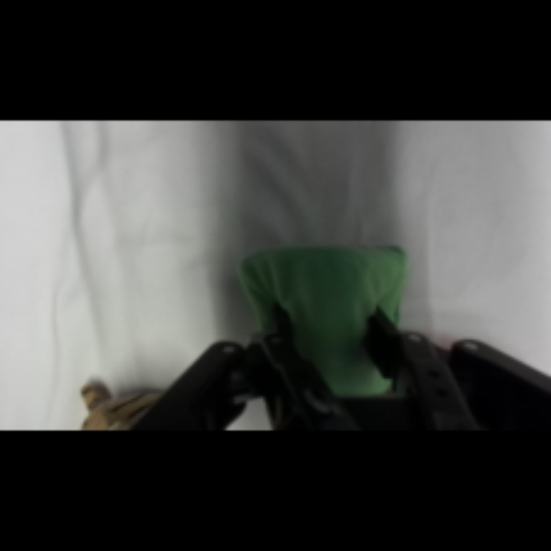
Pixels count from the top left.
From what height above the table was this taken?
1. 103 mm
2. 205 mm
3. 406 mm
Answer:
2
